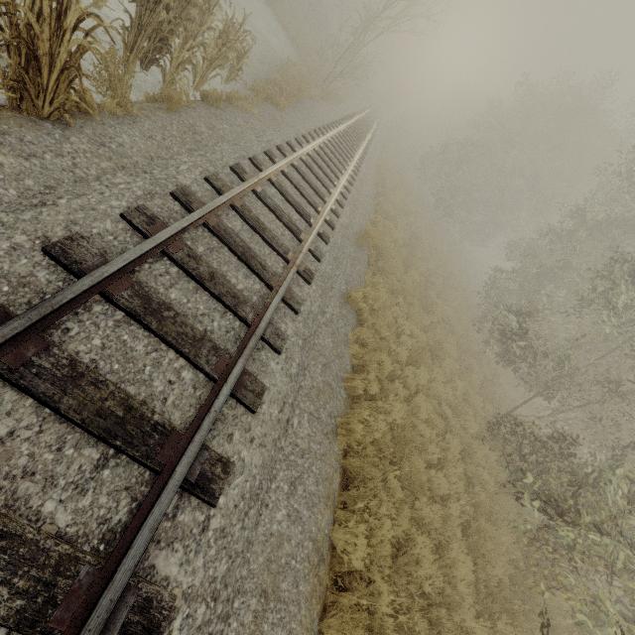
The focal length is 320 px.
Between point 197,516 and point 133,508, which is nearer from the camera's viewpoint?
point 133,508

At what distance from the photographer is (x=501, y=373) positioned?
658 inches

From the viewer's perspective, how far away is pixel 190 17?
8.82m

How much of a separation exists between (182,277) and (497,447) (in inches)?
415

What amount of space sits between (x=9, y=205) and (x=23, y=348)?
1.54 m

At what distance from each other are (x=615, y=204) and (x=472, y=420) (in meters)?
13.7

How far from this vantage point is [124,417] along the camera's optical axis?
8.33 ft

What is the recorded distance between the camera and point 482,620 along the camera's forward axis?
532cm

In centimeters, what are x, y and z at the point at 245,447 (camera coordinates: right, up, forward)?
(-74, -134, 325)

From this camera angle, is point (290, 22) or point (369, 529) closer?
point (369, 529)

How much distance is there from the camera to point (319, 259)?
6.71 metres

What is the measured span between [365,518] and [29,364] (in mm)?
4344

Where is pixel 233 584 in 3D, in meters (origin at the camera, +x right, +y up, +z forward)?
(-0.70, -2.24, 2.66)

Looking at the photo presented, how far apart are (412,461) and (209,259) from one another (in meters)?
5.07

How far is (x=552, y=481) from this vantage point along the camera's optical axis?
286 inches

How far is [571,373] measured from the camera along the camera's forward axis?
10.6 meters

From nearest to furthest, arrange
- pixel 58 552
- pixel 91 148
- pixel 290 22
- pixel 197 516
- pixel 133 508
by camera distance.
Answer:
1. pixel 58 552
2. pixel 133 508
3. pixel 197 516
4. pixel 91 148
5. pixel 290 22

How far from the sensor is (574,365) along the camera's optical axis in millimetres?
10562

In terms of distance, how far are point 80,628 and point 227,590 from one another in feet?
3.76

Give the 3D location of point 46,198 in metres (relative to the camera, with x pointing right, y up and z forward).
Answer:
(-2.68, 1.17, 3.14)

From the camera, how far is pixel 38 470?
2070 mm

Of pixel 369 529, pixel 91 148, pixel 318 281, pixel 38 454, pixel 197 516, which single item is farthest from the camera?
pixel 318 281

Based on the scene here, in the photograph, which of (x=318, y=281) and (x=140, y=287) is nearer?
(x=140, y=287)
